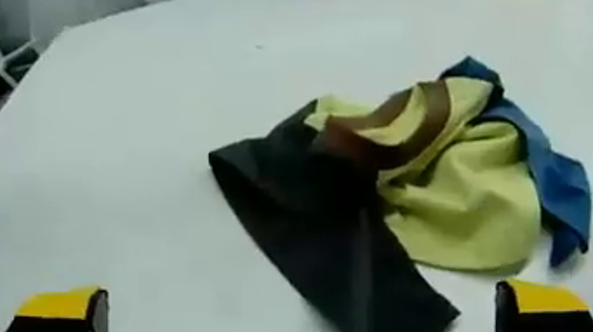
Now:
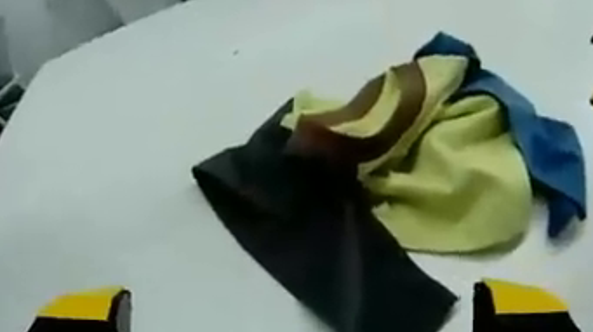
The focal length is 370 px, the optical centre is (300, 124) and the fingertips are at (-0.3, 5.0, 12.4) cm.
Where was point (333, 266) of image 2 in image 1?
[343, 269]
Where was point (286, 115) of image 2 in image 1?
[309, 115]
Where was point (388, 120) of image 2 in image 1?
[413, 132]
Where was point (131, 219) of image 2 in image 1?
[137, 198]
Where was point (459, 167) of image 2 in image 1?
[475, 188]
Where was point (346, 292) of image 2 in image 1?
[355, 295]
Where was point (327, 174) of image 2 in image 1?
[353, 176]
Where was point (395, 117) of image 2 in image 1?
[420, 130]
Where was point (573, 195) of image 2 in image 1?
[577, 228]
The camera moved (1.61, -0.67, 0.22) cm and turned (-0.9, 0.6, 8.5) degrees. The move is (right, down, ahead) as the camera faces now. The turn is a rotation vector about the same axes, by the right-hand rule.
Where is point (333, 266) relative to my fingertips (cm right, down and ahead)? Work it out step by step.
Match in image 1: (343, 269)
Lens distortion: too large to triangulate
Depth by eye ~ 22.1 cm
Right of the camera ~ 2.1 cm
Down from the camera ~ 9.0 cm
From the fingertips = (right, down, depth) - fingertips = (2.1, 9.0, 22.1) - (-0.3, 5.0, 12.4) = (2.4, 4.0, 9.7) cm
Would the fingertips close on that exact spot? no
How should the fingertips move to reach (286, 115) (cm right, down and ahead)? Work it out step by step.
Match in image 1: (309, 115)
Lens distortion: small
With the camera's turn undone = (309, 115) rotated by (0.9, -0.6, -8.5) degrees = (303, 108)
Parallax in x = 303 - 286 = 17 px
Pixels from centre = 303 - 300 = 3 px
Depth = (focal length * move right - pixels from centre * move ahead) / parallax = (370 * 1.61 - 3 * 0.22) / 17 = (595.7 - 0.66) / 17 = 595.04 / 17 = 35.0 cm
Right of the camera = (x - centre x) * depth / focal length = (286 - 300) * 35.0 / 370 = -1.3 cm
Down from the camera = (y - centre y) * depth / focal length = (115 - 124) * 35.0 / 370 = -0.9 cm
From the fingertips = (right, down, depth) - fingertips = (-1.3, -0.9, 35.0) - (-0.3, 5.0, 12.4) = (-1.0, -5.9, 22.6) cm
Would the fingertips close on that exact spot? no
